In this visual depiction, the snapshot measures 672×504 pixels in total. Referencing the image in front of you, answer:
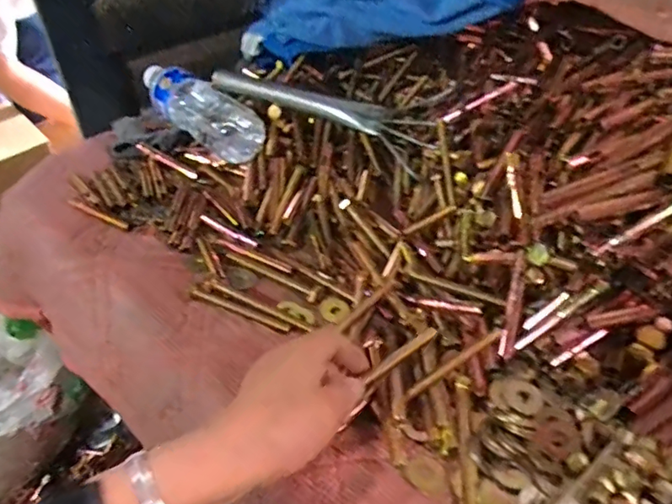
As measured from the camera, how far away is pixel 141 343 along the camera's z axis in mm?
446

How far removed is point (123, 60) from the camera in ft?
2.73

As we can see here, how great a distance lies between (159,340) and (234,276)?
0.09 m

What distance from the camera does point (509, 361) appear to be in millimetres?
423

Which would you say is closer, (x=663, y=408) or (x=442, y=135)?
(x=663, y=408)

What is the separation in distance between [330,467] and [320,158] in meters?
0.35

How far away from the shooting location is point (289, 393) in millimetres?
304

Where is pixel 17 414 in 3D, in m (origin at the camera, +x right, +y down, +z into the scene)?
(-0.455, 0.232, 0.733)

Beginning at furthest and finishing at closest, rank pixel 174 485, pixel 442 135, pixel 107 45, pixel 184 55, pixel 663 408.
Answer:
pixel 184 55, pixel 107 45, pixel 442 135, pixel 663 408, pixel 174 485

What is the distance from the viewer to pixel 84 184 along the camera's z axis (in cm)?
60.1

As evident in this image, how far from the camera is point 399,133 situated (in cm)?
58.0

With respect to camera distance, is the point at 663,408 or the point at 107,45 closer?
the point at 663,408

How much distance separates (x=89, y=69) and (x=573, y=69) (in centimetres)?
66.2

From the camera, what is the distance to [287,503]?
0.35m

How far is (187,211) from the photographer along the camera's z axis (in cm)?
55.4

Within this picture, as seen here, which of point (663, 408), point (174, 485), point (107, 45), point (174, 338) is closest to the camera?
point (174, 485)

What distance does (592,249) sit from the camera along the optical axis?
0.40 metres

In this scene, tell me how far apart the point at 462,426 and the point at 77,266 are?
38.6 cm

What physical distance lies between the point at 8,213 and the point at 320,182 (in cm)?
45.3

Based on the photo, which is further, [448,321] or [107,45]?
[107,45]

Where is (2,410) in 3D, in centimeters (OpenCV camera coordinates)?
(-48.2, 22.9, 74.2)

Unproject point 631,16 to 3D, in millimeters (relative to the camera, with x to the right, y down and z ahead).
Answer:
(257, -207, 489)

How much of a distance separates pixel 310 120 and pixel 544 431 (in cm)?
42.2
